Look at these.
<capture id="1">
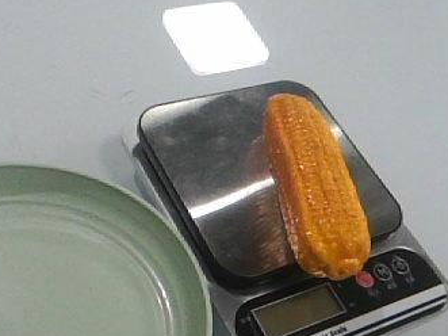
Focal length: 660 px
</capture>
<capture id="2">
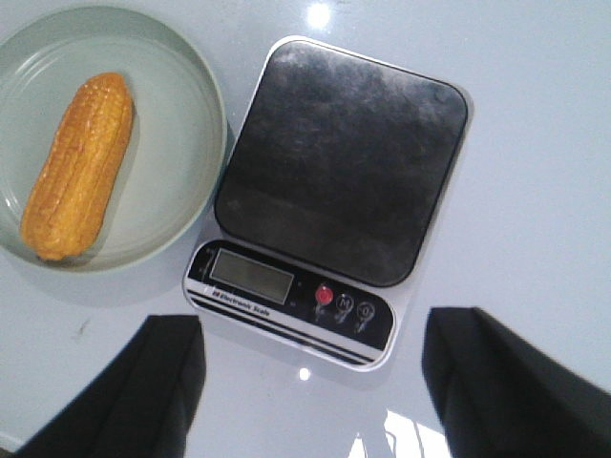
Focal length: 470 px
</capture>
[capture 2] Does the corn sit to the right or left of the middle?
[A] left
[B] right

A

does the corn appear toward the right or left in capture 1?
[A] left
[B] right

B

